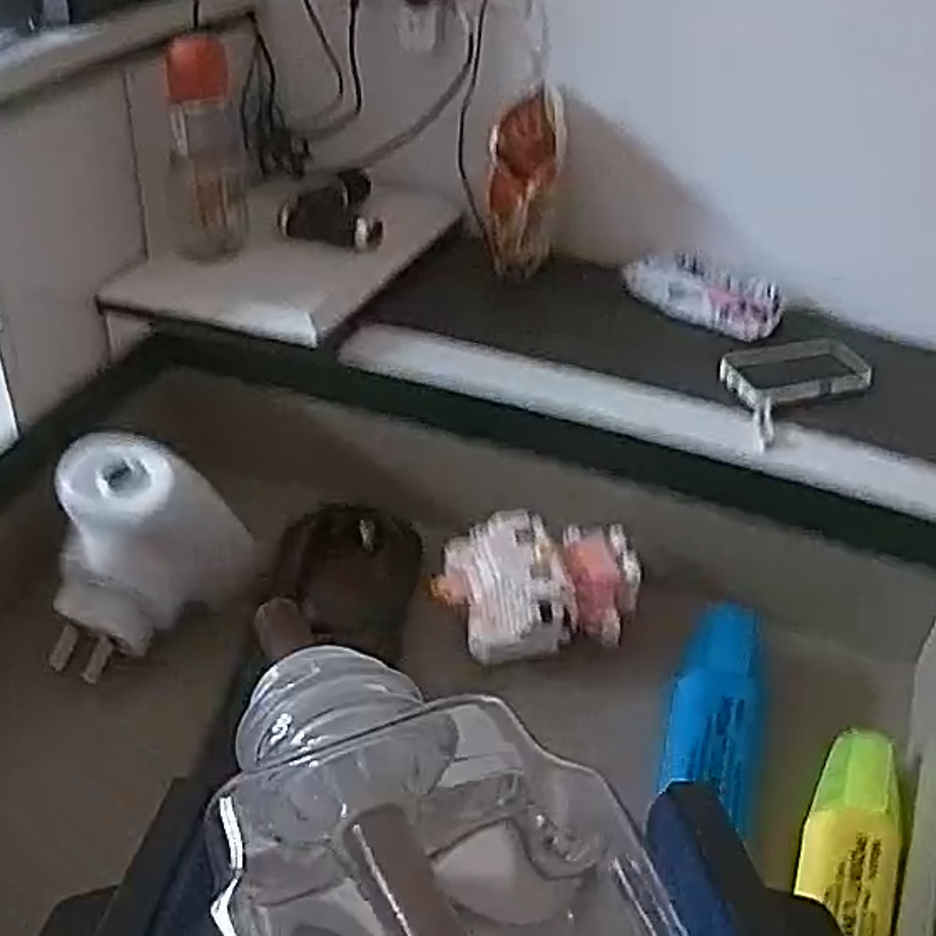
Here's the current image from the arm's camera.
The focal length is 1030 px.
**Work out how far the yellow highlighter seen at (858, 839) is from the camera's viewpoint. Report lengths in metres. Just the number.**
0.225

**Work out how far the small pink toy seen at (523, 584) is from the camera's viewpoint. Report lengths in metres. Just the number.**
0.278

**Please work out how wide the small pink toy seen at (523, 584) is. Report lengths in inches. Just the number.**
2.3

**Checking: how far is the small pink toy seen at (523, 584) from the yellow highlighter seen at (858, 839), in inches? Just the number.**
4.4

